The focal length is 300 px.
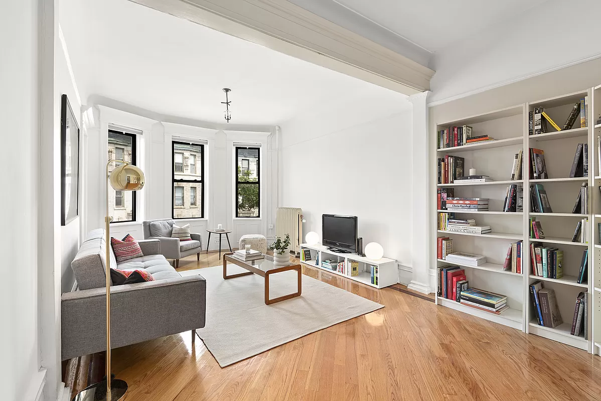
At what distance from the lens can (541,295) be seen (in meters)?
2.70

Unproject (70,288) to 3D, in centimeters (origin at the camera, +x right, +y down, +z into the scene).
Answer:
(-223, 86, 290)

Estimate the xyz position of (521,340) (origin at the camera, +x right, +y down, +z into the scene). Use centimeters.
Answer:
(196, 124, 265)

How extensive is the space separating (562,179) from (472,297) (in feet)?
4.73

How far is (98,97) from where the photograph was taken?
5.11m

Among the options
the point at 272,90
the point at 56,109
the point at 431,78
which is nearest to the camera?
the point at 56,109

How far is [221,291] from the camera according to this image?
12.9 ft

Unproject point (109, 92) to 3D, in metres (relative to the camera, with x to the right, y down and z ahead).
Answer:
(-3.16, -1.79, 4.94)

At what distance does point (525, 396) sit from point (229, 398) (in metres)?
1.90

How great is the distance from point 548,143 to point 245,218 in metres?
5.73

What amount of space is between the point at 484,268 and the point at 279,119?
5.00 meters

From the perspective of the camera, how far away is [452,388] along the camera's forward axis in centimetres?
201

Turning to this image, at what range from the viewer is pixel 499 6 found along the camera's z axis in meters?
2.86

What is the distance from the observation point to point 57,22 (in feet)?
5.67

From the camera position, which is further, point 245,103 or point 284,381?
point 245,103

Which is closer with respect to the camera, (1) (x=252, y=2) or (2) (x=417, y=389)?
(2) (x=417, y=389)

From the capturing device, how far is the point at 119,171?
6.07ft

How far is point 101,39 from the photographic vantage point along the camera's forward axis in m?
3.22

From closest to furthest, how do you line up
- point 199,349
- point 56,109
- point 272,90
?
point 56,109 < point 199,349 < point 272,90

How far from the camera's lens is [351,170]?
16.9 ft

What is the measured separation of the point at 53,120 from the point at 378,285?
12.7ft

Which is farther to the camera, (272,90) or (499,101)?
(272,90)

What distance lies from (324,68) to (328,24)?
3.74 feet
